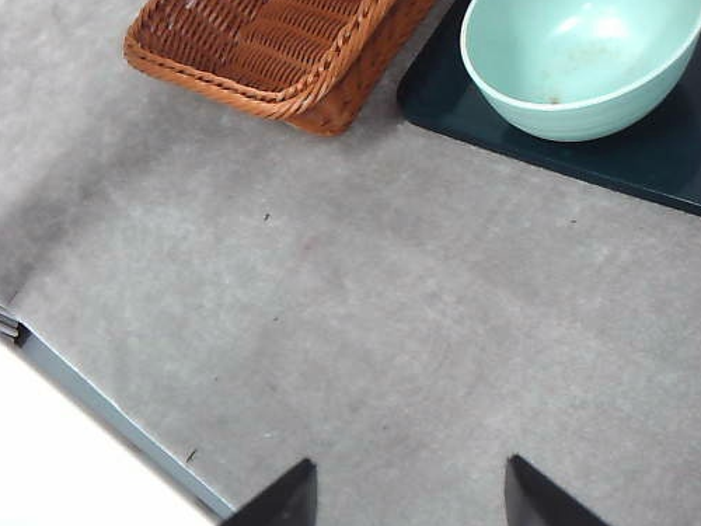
Operator: If someone looks at a mirrored copy of this photo, which side, right or left, should they search for the bowl at (572, 65)?
[a] right
[b] left
Robot: [b] left
Operator: Which way should the bowl at (572, 65) be pushed to move it toward the middle of the photo, left or right?
[a] right
[b] left
Robot: [b] left
